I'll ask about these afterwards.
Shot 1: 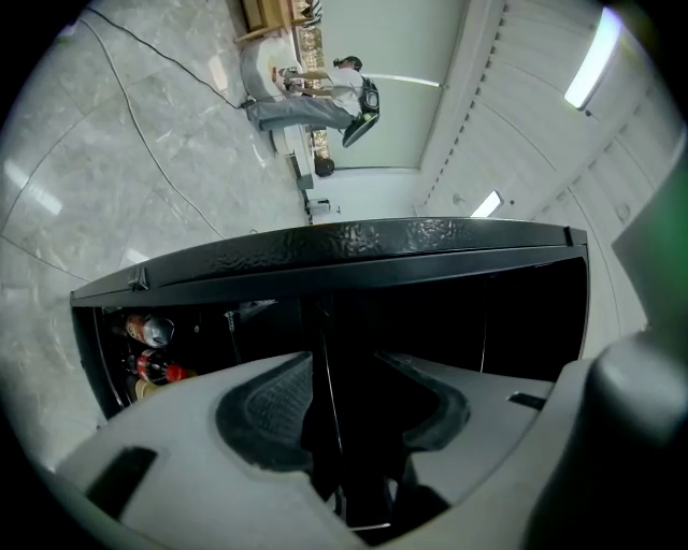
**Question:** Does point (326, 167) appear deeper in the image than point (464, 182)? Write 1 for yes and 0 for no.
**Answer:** 1

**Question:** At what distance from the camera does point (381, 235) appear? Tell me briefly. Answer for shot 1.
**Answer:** About 0.07 m.

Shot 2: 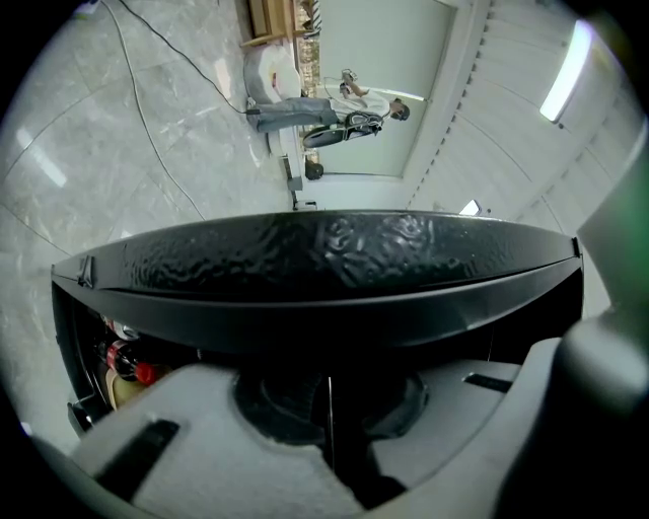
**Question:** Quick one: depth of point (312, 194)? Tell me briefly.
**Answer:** 3.27 m from the camera.

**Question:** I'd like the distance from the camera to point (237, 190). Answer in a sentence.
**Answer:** That's 1.08 m.

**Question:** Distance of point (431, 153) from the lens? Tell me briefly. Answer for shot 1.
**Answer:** Close to 2.37 m.

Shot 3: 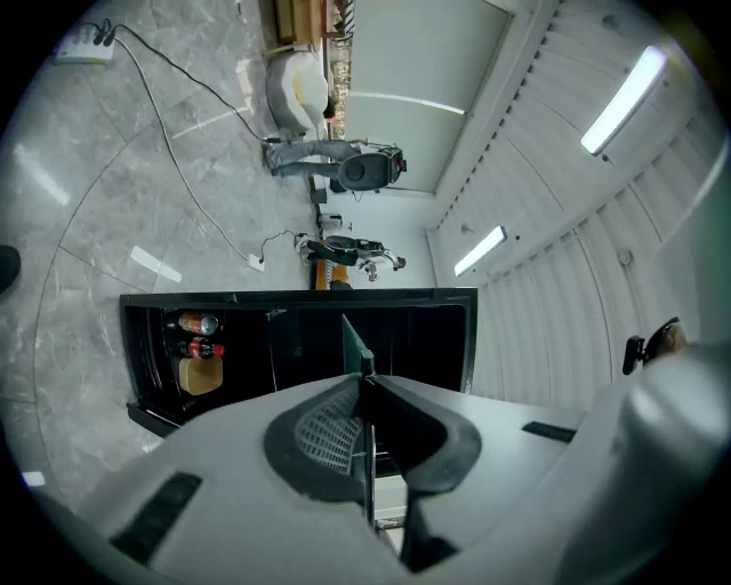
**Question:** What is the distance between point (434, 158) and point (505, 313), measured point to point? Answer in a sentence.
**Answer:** I get 2.83 m.

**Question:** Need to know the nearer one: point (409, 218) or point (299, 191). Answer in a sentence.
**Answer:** Point (299, 191) is closest.

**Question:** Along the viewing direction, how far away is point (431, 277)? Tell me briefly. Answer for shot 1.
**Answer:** Around 0.09 m.

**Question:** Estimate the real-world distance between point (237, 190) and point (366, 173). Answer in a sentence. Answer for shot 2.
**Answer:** It's about 2.89 m.

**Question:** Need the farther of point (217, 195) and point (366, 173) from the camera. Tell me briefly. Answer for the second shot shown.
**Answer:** Point (366, 173).

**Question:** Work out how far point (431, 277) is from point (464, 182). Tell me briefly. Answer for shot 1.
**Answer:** Roughly 3.22 m in a straight line.

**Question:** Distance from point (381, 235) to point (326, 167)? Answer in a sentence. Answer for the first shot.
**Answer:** It's about 3.32 m.

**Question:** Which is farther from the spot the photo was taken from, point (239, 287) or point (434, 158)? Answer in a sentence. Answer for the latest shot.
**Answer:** It's point (434, 158).

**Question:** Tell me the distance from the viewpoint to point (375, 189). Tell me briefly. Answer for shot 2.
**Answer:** Approximately 3.15 m.

